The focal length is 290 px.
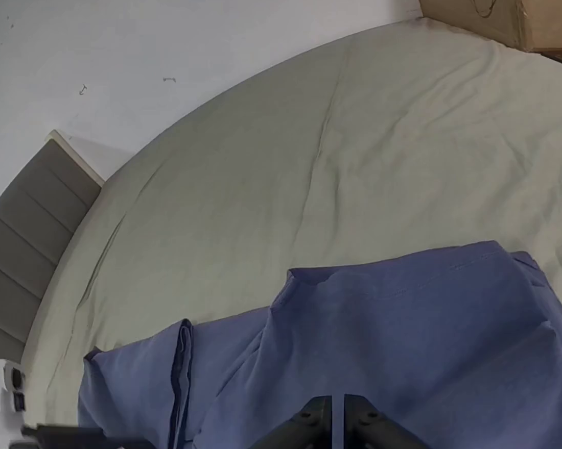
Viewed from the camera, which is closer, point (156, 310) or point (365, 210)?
point (365, 210)

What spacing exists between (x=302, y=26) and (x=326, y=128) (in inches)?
28.65

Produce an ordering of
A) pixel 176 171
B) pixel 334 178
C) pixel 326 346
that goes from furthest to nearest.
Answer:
pixel 176 171, pixel 334 178, pixel 326 346

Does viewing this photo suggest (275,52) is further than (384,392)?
Yes

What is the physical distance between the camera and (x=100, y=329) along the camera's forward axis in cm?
37.5

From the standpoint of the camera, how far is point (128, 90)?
1007 mm

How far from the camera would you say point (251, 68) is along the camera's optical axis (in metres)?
0.98

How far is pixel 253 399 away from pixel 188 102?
113.2cm

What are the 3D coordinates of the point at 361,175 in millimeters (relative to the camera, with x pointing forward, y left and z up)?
(289, -81, 52)

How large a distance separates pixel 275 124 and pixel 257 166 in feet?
0.42

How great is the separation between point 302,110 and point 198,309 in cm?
37.2

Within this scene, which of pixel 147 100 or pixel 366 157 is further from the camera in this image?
pixel 147 100

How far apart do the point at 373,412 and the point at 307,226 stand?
0.684 feet

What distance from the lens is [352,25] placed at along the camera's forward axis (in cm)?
86.0

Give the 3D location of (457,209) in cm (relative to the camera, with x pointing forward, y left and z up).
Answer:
(20.5, -14.0, 1.7)

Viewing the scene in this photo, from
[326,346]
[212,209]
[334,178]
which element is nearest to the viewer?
[326,346]

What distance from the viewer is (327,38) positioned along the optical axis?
0.90 m

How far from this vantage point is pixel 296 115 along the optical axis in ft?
1.59

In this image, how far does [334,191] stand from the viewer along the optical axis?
0.959ft

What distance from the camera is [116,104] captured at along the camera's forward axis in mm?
1040

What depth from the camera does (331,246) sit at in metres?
0.24

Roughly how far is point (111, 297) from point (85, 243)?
44.9 cm

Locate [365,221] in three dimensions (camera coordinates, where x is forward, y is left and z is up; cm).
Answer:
(24.5, -7.2, 0.4)
